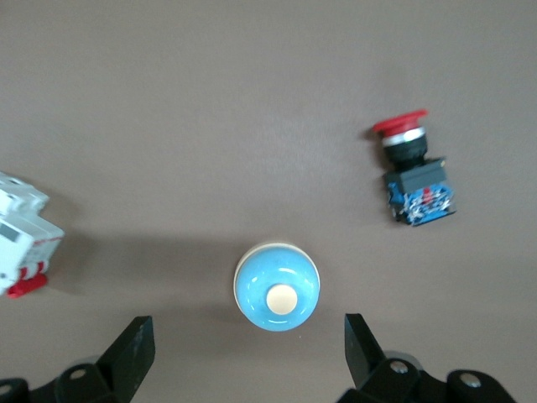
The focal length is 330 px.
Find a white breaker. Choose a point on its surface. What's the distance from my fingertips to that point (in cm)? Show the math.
Where the fingertips would meet: at (248, 321), depth ≈ 16.4 cm
White breaker: at (30, 239), depth ≈ 20.3 cm
Ahead = object depth - fingertip depth = 20.3 - 16.4 = 3.9 cm
Right of the fingertips ≈ -14.1 cm
Down from the fingertips ≈ -3.6 cm
Total distance = sqrt(ahead^2 + right^2 + down^2) = sqrt(3.9^2 + (-14.1)^2 + (-3.6)^2) = 15.1 cm
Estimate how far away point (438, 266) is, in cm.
25.5
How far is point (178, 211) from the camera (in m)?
0.241
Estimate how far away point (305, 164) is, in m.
0.245
